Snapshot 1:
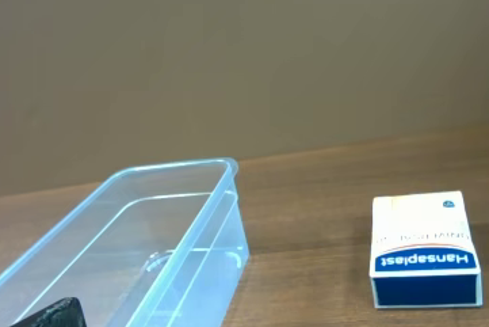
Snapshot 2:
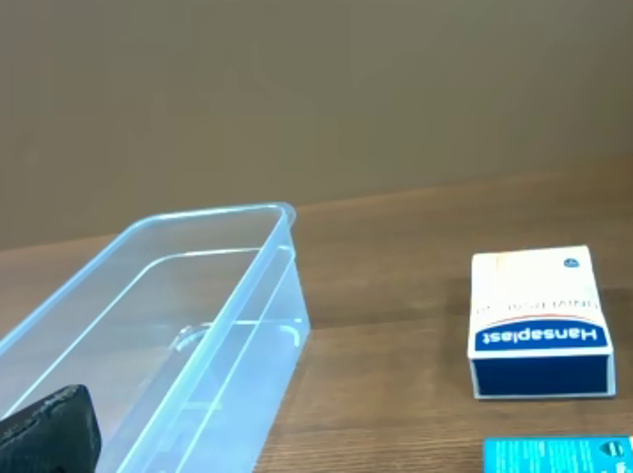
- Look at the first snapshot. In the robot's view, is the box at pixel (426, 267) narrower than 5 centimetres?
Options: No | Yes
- No
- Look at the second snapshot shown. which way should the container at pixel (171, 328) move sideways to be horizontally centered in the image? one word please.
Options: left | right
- right
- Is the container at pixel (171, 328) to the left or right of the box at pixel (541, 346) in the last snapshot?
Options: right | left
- left
